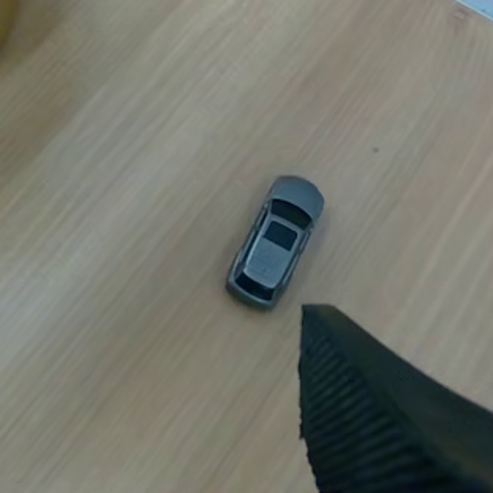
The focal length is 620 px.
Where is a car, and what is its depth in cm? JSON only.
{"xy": [261, 274], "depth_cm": 27.0}
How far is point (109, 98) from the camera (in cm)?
32.9
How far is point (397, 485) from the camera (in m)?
0.072
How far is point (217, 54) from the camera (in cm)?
34.4
